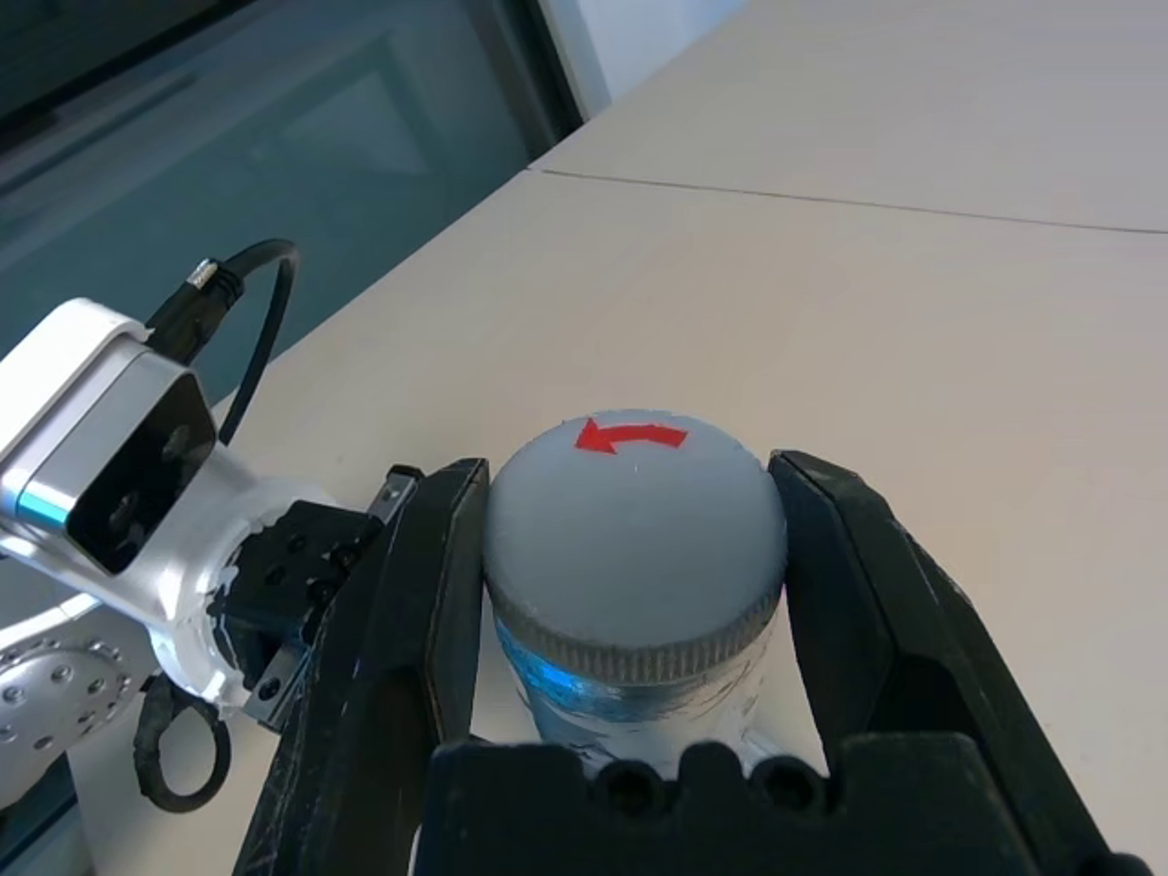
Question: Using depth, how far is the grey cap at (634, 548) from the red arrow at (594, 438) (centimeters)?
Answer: 2.5 cm

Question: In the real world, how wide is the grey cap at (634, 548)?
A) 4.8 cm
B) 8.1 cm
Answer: A

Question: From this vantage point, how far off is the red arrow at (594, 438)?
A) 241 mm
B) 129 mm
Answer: B

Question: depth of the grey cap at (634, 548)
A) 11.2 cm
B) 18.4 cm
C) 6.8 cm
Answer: A

